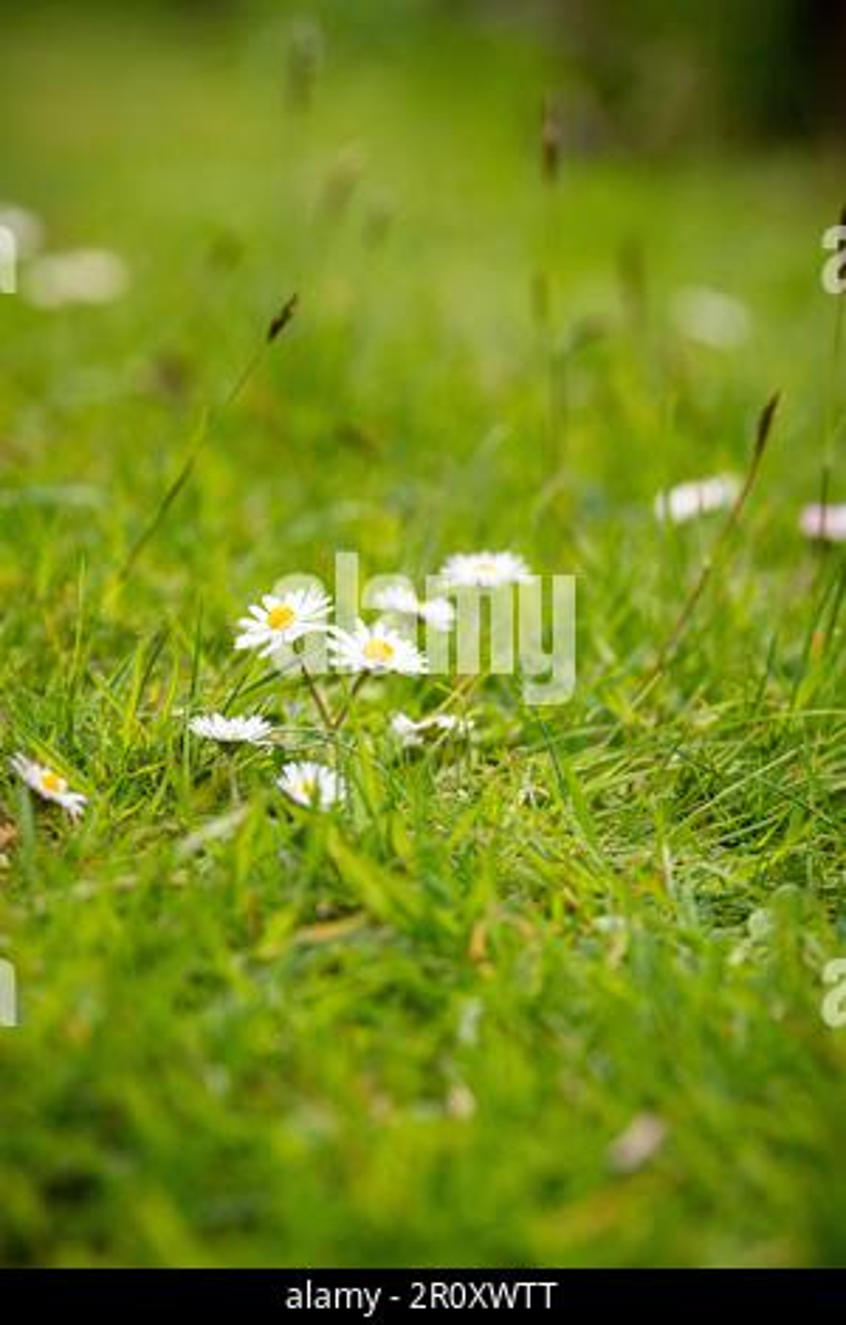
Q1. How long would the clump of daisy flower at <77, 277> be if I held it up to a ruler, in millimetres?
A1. ~40 mm.

